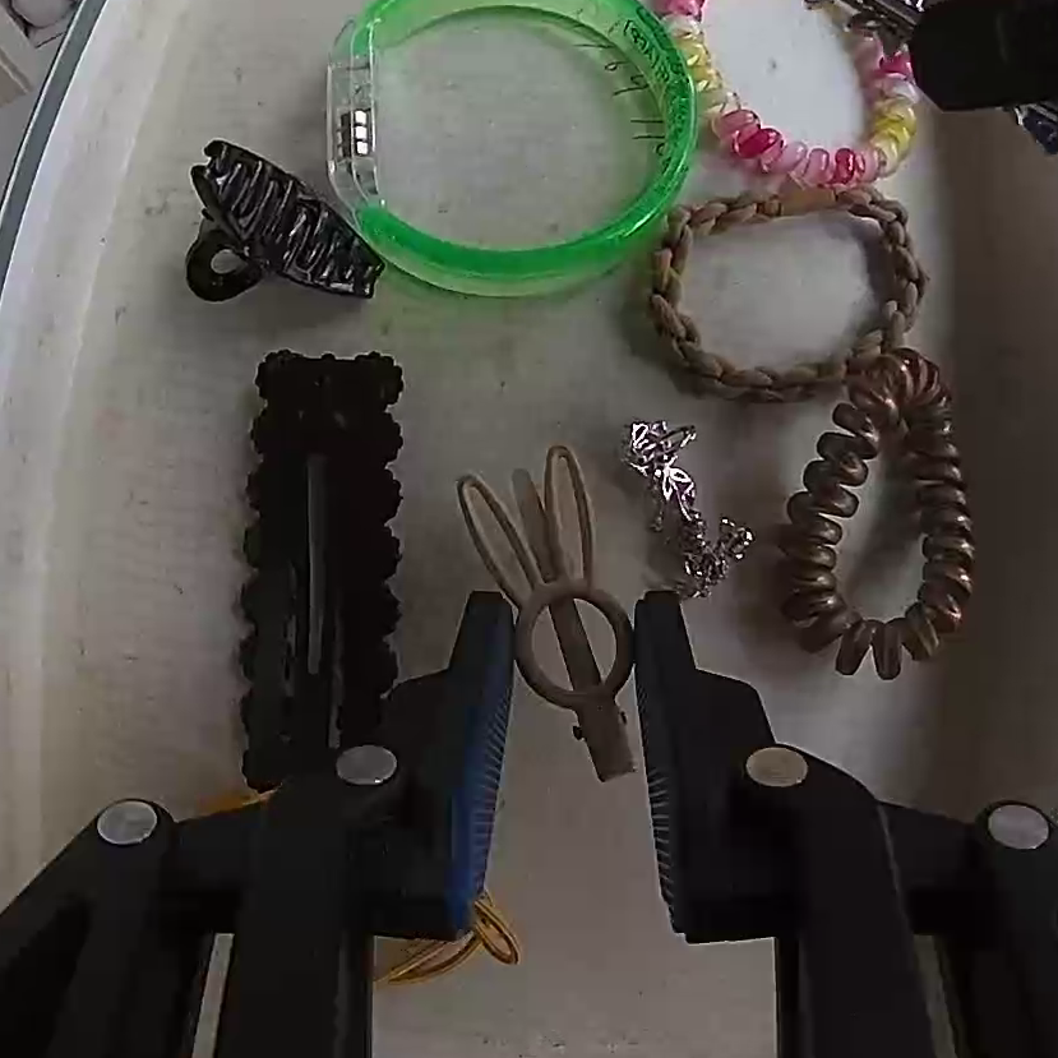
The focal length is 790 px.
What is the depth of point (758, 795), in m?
0.075
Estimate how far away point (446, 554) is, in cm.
14.3
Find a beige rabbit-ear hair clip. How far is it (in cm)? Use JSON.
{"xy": [548, 550], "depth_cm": 13.5}
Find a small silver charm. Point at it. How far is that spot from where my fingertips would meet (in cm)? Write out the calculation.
Where the fingertips would meet: pixel (573, 618), depth: about 13.1 cm
Small silver charm: pixel (675, 499), depth: about 14.6 cm
Forward = object depth - fingertip depth = 14.6 - 13.1 = 1.5 cm
Right of the fingertips: about 1.9 cm
Down from the fingertips: about -1.9 cm
Straight-line distance = sqrt(forward^2 + right^2 + down^2) = sqrt(1.5^2 + 1.9^2 + (-1.9)^2) = 3.1 cm
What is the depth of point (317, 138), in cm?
15.7
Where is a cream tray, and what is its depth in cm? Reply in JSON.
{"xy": [146, 333], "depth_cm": 14.6}
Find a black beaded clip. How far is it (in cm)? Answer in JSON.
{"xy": [318, 550], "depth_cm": 13.6}
